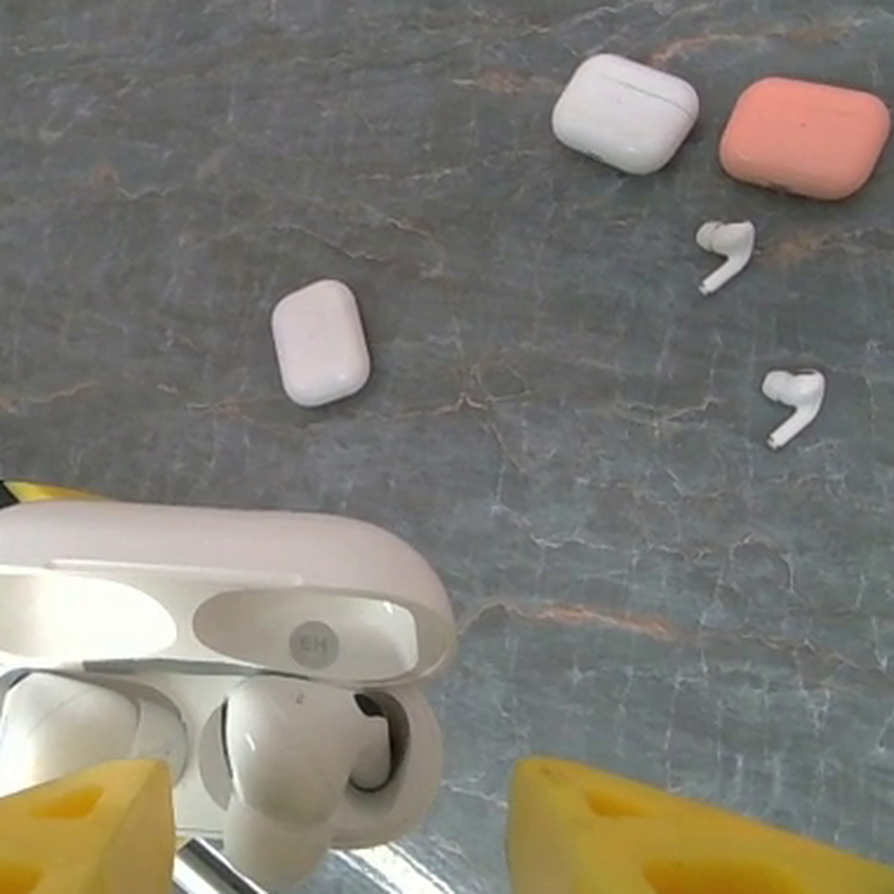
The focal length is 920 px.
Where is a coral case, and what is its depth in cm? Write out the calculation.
Location: (805, 135)
Opposite edges: (729, 121), (881, 154)
Span in pixels = √((881 − 729)² + (154 − 121)²) = 156 px
Physical span ≈ 5.9 cm
Distance from the camera = focal length × physical span / span in pixels = 920 × 5.9 / 156 = 34.8 cm
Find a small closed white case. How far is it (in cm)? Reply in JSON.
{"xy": [321, 342], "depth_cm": 44.1}
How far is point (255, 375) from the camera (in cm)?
47.6
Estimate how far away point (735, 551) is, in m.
0.37
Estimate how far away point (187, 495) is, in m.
0.48
